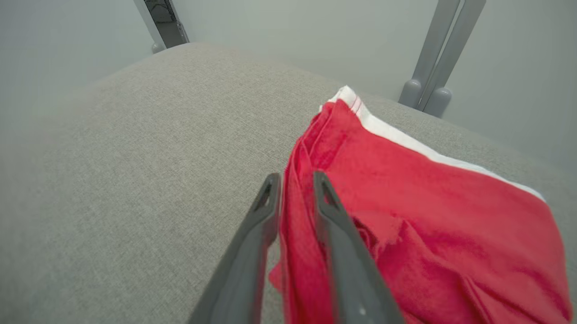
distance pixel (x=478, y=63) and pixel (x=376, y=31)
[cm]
22.1
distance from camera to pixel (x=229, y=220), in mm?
184
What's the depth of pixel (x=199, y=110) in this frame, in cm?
28.7
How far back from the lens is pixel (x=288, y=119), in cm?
26.0
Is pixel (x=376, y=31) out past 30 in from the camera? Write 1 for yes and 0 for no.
0
